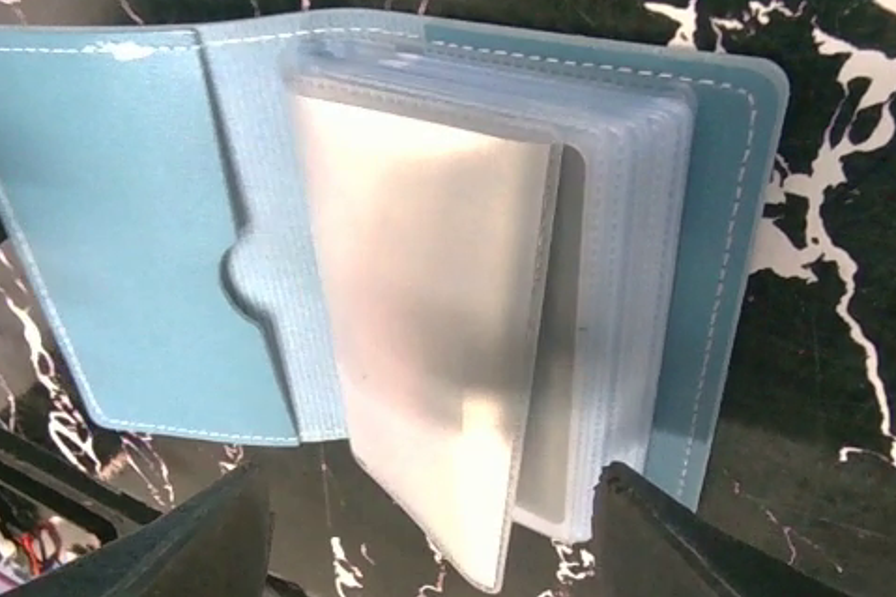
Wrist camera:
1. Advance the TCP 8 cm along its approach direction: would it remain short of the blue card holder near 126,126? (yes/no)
no
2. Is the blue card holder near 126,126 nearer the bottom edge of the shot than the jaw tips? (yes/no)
No.
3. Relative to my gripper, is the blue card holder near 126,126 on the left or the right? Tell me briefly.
To reach the blue card holder near 126,126, the hand has to go left.
